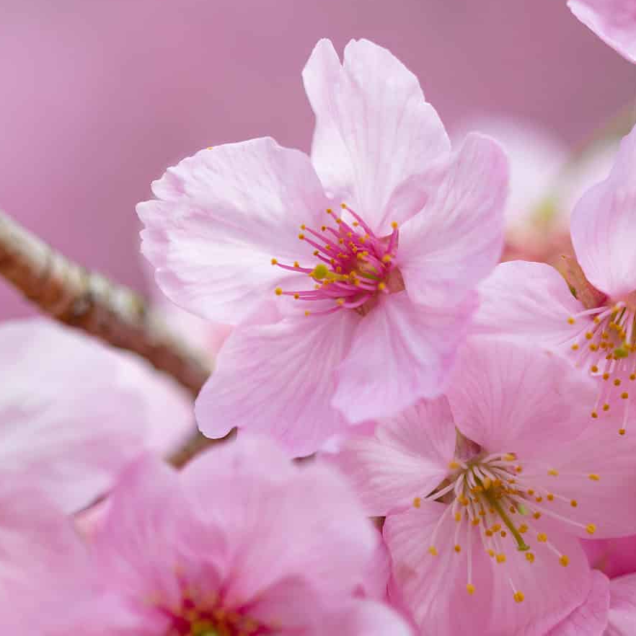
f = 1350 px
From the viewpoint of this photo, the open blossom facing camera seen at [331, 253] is 12 centimetres away.
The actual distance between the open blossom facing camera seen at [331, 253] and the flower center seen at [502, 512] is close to 3 centimetres.
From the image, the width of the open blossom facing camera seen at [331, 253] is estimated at 3 centimetres.
